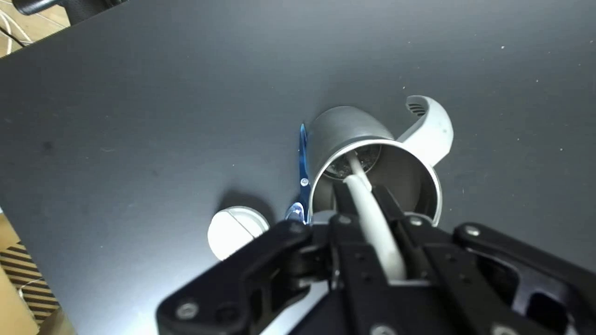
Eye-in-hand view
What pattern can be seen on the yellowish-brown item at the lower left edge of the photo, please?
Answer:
Dark stripes
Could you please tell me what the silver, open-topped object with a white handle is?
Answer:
It is a metal mug.
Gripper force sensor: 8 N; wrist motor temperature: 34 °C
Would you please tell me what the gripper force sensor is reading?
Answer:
The gripper force sensor is reading 8 N.
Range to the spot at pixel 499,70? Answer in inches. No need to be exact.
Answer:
about 16 in
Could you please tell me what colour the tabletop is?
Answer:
The tabletop is dark grey, almost black.
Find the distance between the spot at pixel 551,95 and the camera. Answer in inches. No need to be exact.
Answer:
about 16 in
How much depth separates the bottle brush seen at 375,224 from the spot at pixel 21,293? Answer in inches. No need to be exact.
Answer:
about 41 in
